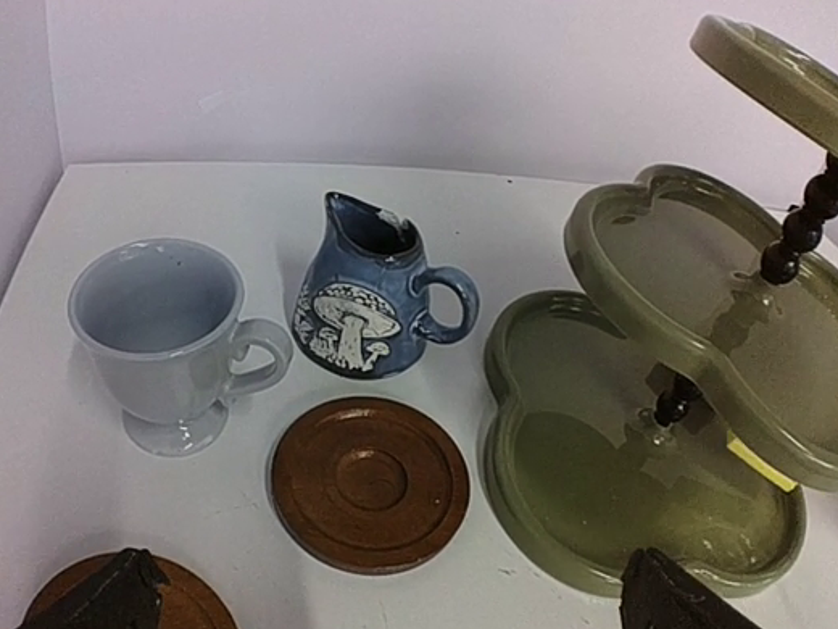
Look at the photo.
Give your best guess for how wide the brown coaster @ (x=371, y=483) is. (Unit: millimetres)
That'd be about 109 millimeters.
How far from the camera would you say the white mug is? (Unit: millimetres)
I'd say 288 millimeters.
How far is the brown coaster @ (x=371, y=483) to the white mug @ (x=157, y=305)? (Unit: millimetres)
Straight line: 154 millimeters.
How far away does the brown coaster @ (x=371, y=483) sit from the point where this was shot? (Unit: millimetres)
Depth: 293 millimeters.
